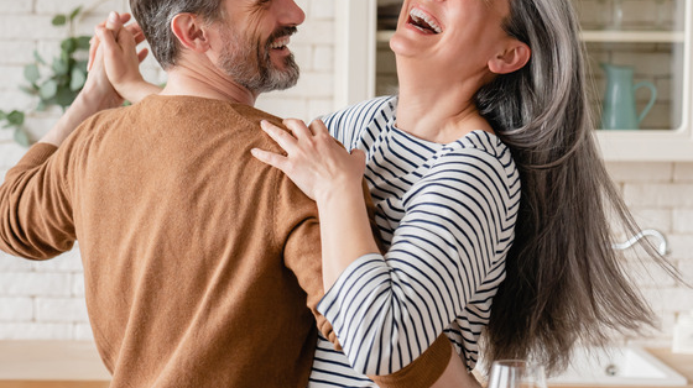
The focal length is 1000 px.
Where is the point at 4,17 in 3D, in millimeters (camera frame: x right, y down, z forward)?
(-1078, -555, 3080)

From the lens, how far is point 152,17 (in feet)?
4.86

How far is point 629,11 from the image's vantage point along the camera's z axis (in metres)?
2.87

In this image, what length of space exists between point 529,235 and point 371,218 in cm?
32

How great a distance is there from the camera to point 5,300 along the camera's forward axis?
10.4 feet

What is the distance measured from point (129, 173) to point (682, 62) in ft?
6.43

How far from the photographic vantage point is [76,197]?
1498mm

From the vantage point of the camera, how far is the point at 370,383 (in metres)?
1.47

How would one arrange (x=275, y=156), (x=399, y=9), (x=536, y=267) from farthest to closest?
(x=399, y=9), (x=536, y=267), (x=275, y=156)

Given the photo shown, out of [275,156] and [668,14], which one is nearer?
[275,156]

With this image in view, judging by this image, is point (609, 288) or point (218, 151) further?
point (609, 288)

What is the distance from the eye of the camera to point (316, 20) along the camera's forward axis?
316 centimetres

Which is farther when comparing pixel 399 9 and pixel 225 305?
pixel 399 9

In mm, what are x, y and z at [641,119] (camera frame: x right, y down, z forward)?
(843, -215, 2881)

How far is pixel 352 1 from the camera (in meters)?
2.76

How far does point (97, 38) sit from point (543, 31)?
2.65ft

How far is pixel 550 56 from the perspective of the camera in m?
1.56

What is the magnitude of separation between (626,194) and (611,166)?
0.14 metres

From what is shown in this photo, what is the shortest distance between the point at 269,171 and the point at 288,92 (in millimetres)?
1878

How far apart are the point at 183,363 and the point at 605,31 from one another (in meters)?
1.94

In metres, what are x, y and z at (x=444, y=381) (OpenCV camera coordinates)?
(0.13, 0.25, 1.37)

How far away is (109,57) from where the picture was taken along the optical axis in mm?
1754

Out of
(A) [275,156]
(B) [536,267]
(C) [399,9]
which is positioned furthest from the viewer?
(C) [399,9]
